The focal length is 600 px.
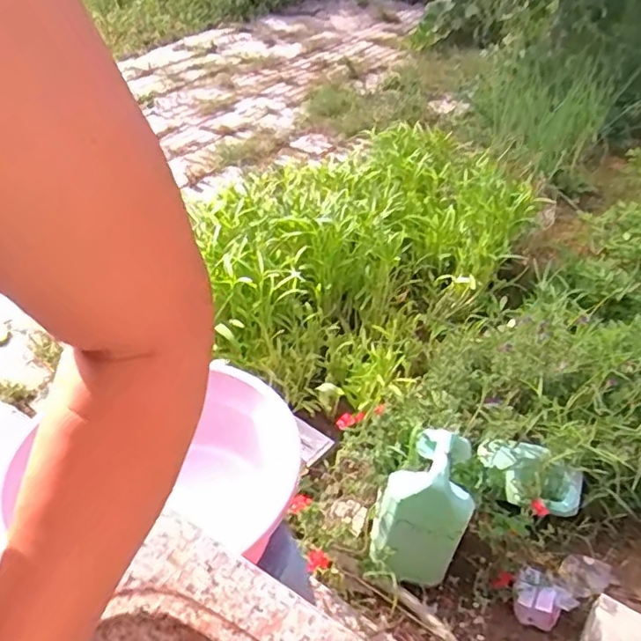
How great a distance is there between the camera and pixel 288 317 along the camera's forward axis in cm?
171.0

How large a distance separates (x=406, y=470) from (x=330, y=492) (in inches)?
9.19

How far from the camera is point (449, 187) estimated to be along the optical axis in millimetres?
2106

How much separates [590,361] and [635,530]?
1.223 ft

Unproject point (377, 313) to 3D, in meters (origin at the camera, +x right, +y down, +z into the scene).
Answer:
(0.174, -0.020, 1.825)

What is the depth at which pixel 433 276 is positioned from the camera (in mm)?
1917

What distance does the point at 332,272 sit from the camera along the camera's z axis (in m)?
1.751

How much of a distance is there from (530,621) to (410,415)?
0.457m

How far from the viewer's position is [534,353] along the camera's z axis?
141.7cm

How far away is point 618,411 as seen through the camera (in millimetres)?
1334

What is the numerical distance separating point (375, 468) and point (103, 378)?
99.0cm

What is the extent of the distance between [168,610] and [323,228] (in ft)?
4.443

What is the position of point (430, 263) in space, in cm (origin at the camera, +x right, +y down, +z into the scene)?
(35.5, -18.4, 193.4)

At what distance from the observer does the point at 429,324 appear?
1780mm

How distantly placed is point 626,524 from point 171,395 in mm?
1292

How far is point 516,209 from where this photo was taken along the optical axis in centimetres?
187.4

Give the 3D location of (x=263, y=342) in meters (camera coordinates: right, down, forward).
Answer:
(-0.154, 0.061, 1.621)

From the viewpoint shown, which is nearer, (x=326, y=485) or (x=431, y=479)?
(x=431, y=479)

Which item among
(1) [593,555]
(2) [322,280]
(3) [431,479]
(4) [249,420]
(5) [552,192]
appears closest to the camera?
(4) [249,420]

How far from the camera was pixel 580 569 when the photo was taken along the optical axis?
1.259 meters

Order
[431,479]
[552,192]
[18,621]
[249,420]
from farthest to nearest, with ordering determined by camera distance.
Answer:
[552,192] > [431,479] > [249,420] > [18,621]

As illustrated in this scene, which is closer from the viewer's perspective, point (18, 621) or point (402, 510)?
point (18, 621)

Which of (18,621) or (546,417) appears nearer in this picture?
(18,621)
